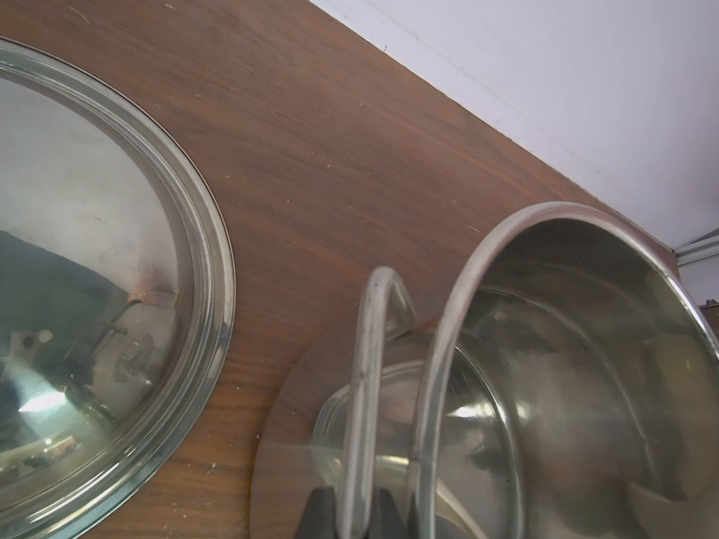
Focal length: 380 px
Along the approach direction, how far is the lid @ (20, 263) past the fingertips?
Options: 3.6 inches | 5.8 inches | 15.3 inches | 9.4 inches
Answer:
3.6 inches
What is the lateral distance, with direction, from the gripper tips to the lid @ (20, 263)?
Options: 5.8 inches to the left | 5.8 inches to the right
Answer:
5.8 inches to the left
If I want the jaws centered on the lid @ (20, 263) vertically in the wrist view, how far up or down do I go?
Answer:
0.5 inches up
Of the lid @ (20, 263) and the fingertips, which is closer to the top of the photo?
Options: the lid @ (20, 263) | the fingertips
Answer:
the lid @ (20, 263)
